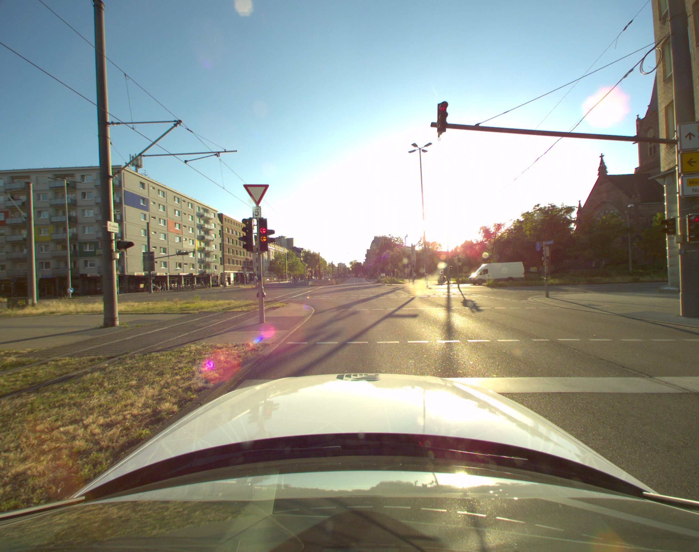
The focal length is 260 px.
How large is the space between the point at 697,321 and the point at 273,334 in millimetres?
12162

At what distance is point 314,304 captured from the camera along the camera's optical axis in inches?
568

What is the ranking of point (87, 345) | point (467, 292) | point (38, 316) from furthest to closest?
1. point (467, 292)
2. point (38, 316)
3. point (87, 345)

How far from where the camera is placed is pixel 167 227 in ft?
174

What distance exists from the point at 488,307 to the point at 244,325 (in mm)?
10187

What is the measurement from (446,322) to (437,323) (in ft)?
1.08

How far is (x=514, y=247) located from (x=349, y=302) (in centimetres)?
5810

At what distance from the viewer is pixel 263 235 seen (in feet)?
28.2

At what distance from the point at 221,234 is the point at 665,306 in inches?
3253

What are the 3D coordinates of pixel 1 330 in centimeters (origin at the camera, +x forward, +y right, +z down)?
(864, -1166, 182)

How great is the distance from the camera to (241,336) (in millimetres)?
6826

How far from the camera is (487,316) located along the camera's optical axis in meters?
9.23

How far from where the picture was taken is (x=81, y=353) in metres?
5.81

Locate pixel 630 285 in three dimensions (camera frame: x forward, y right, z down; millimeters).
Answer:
(23794, 25118, 946)

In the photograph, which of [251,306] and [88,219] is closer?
[251,306]

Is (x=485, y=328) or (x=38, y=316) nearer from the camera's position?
(x=485, y=328)

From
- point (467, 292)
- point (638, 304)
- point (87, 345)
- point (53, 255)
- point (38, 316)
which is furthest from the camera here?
point (53, 255)

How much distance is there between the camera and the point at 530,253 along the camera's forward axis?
179 feet

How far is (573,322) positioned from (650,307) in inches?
202

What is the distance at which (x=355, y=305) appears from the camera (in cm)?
1328

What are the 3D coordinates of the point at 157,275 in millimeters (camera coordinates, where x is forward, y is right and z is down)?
(49925, -37673, 92)

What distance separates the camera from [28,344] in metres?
6.61

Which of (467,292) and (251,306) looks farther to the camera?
(467,292)
